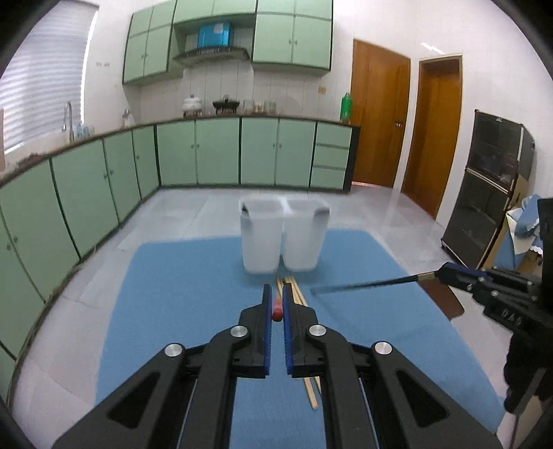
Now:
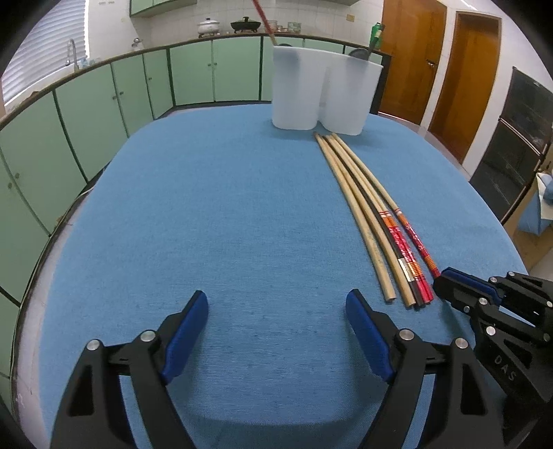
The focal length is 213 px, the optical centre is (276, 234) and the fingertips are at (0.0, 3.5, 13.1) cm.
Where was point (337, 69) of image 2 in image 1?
[290, 225]
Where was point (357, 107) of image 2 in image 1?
[311, 249]
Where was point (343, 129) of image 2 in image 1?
[301, 266]
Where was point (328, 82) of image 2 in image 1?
[285, 233]
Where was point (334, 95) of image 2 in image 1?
[291, 241]
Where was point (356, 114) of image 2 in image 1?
[310, 254]
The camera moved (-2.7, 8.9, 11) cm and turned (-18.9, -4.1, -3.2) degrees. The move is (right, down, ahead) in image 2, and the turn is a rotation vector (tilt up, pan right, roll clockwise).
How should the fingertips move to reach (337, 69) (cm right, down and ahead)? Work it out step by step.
Match in image 1: (290, 225)
Lens distortion: too large to triangulate
Depth by eye ≈ 20.1 cm
Right of the camera ≈ 7.7 cm
Down from the camera ≈ -21.0 cm
From the fingertips = (right, down, depth) - fingertips = (7.7, -21.0, 20.1) - (0.0, 3.5, 13.1) = (7.7, -24.5, 7.0) cm
If I closed now, would that point be between the fingertips? no
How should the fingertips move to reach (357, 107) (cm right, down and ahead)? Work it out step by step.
Match in image 1: (311, 249)
Lens distortion: too large to triangulate
Depth by eye ≈ 24.1 cm
Right of the camera ≈ 11.3 cm
Down from the camera ≈ -17.7 cm
From the fingertips = (right, down, depth) - fingertips = (11.3, -17.7, 24.1) - (0.0, 3.5, 13.1) = (11.3, -21.2, 11.0) cm
If I closed now, would that point be between the fingertips? no
